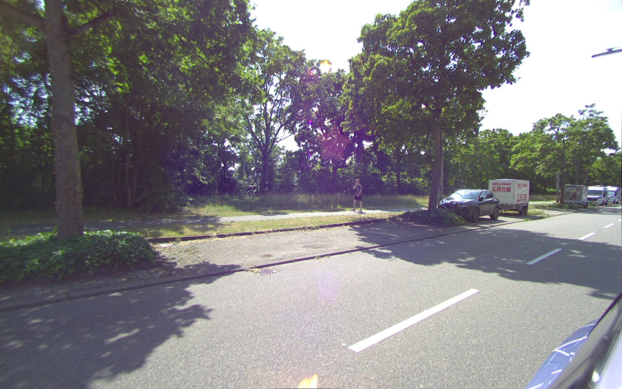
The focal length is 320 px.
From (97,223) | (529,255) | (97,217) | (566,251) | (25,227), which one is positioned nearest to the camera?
(529,255)

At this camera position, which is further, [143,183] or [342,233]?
[143,183]

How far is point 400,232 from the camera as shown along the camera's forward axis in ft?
37.2

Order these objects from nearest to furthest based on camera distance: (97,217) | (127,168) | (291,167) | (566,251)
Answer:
(566,251)
(97,217)
(127,168)
(291,167)

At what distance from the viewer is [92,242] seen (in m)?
5.76

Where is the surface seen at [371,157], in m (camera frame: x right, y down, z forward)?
(7.01, -3.52, 35.14)

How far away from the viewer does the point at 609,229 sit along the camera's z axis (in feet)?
44.8

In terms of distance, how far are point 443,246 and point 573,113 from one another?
40578 millimetres

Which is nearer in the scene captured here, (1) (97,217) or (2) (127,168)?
(1) (97,217)

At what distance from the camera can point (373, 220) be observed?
13.8 metres

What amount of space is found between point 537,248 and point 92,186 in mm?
16916

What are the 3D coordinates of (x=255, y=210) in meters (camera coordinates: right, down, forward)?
(-2.60, 0.95, 16.28)

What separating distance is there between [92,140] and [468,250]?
11460 mm

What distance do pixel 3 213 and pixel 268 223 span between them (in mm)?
8842

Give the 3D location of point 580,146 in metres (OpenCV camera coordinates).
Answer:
(28.19, -4.46, 33.19)

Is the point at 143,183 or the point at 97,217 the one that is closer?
the point at 97,217

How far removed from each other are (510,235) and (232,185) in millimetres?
22354

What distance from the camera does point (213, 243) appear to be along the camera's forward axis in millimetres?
8281

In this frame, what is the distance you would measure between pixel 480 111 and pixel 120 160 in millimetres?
16253

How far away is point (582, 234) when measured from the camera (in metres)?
12.0

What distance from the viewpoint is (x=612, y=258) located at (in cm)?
747

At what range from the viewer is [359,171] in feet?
132

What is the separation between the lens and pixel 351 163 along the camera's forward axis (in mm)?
39862
